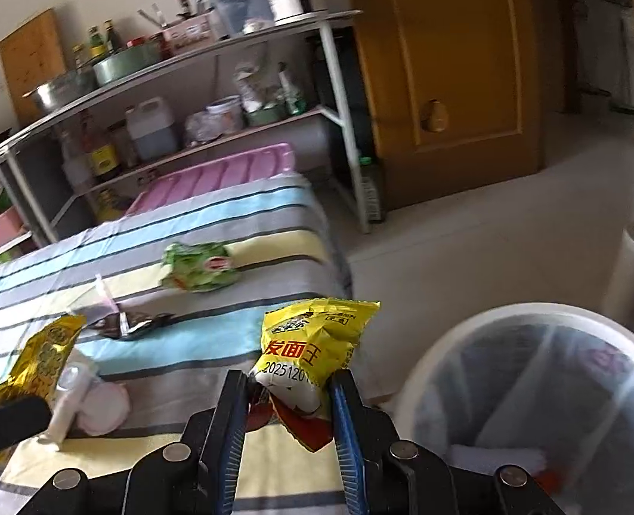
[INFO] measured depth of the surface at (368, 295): 101 cm
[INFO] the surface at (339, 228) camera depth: 130 cm
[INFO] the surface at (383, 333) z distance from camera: 89 cm
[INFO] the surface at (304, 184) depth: 46 cm
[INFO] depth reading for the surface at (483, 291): 94 cm
